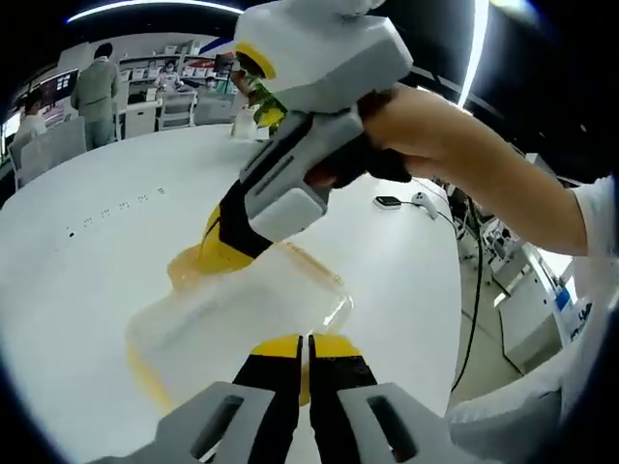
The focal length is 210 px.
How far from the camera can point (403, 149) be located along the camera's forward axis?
8.6 cm

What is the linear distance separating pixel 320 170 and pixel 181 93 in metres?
3.093

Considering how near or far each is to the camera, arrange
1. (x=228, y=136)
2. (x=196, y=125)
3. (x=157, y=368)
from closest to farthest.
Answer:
(x=157, y=368) < (x=228, y=136) < (x=196, y=125)

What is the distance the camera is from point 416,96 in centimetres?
7.0

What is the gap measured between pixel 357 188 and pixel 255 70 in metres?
0.565

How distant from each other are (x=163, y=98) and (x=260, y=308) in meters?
2.993

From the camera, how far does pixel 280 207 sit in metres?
0.083

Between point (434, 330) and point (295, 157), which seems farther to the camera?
point (434, 330)

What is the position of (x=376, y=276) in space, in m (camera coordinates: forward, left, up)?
(0.316, -0.115, -0.061)

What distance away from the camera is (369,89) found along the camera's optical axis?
62 mm

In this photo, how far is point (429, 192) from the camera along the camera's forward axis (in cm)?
97.8

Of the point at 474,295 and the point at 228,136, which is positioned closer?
the point at 228,136

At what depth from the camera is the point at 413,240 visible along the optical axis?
1.505ft

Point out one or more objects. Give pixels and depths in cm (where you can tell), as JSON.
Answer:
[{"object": "white mouse", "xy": [423, 201], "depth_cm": 66.9}, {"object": "clear plastic food container", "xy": [242, 314]}, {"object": "yellow latch", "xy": [184, 266]}, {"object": "cable", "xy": [478, 294]}, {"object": "white table", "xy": [87, 242]}]

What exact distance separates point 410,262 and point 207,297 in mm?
370

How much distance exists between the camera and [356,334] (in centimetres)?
22.5

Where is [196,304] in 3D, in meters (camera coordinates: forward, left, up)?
(0.196, 0.121, -0.071)

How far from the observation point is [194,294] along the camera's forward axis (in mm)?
204
